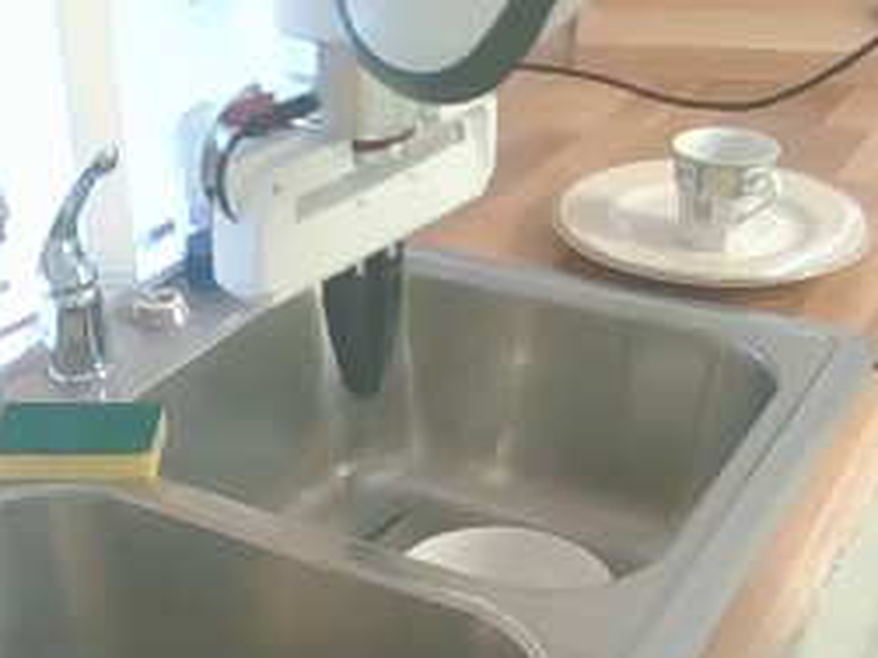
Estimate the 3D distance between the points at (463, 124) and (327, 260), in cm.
12.5
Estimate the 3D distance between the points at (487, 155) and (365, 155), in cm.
11.5
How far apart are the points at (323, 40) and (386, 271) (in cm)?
14.9
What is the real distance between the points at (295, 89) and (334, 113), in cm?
2.5
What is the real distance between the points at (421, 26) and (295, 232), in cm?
17.1
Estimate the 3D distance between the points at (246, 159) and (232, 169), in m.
0.010
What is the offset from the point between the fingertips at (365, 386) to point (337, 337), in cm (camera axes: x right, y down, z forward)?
-1.7, -2.7, -2.6
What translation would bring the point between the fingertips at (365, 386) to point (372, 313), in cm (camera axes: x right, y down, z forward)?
0.3, -3.9, -4.0
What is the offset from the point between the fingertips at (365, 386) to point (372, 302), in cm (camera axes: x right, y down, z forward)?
0.3, -4.5, -4.4
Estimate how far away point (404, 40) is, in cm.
56.3
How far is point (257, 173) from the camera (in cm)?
68.0
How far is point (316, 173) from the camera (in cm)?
70.3
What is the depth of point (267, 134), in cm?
68.9
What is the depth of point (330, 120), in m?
0.698
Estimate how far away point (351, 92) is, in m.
0.687
